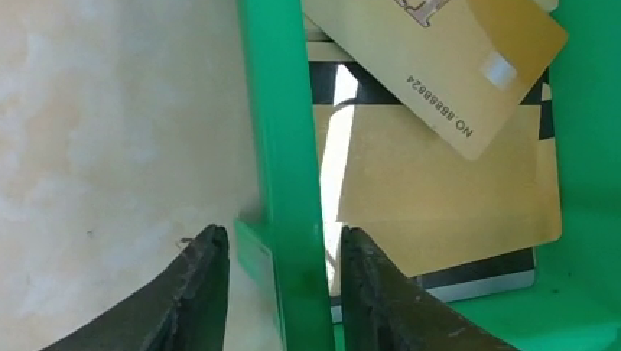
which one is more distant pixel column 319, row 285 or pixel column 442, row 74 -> Pixel column 442, row 74.
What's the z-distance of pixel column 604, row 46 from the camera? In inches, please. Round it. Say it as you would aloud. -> Seven inches.
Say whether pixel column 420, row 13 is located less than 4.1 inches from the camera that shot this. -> No.
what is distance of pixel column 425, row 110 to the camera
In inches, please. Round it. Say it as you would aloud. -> Seven inches.
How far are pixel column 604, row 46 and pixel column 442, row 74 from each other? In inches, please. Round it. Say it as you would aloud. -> Two inches.
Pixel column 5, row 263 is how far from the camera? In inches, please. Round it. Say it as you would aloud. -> Seven inches.
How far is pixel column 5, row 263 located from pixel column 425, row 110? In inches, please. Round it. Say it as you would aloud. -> Five inches.
